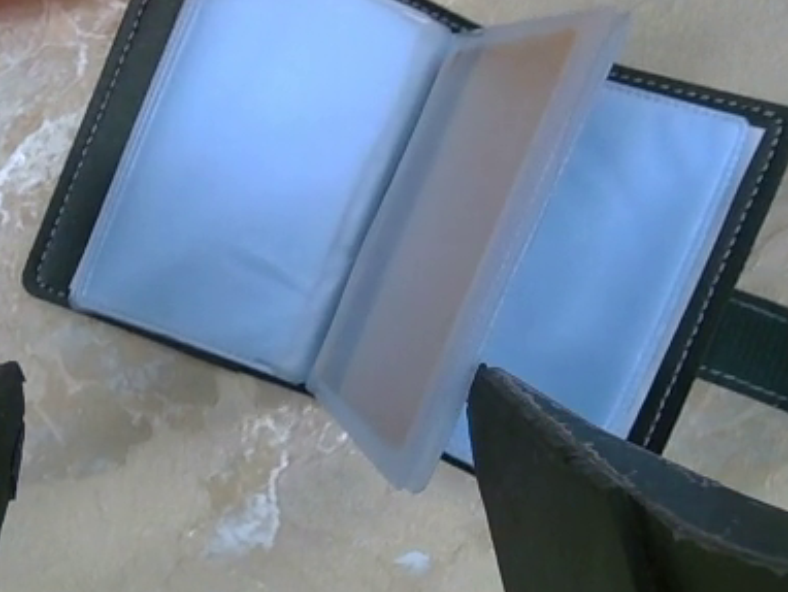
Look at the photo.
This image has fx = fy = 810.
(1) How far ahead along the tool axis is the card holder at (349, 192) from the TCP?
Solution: That'd be 58 millimeters.
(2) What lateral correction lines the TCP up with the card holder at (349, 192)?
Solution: 23 millimeters right, more or less.
